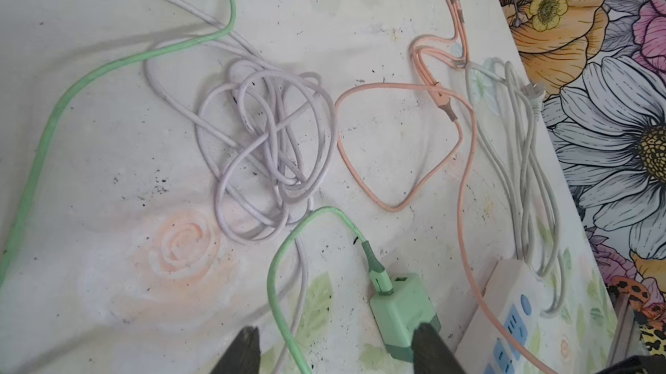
Is a rightward move in the image the correct choice for getting from the teal plug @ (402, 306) to the white power strip?
Answer: yes
Between the white power strip and the image centre, which has the larger pixel x-coordinate, the centre or the object?
Answer: the object
